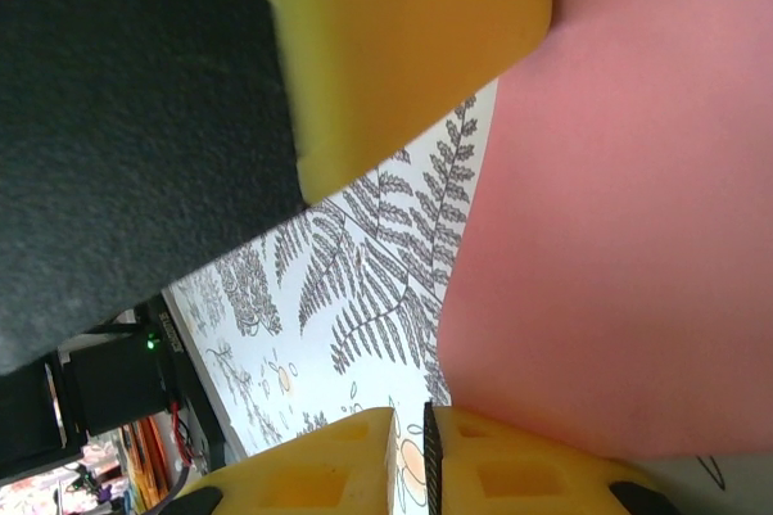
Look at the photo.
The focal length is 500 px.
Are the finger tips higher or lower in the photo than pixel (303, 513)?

Higher

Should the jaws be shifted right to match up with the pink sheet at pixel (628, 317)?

Yes

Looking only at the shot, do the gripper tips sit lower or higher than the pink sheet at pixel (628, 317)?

Lower

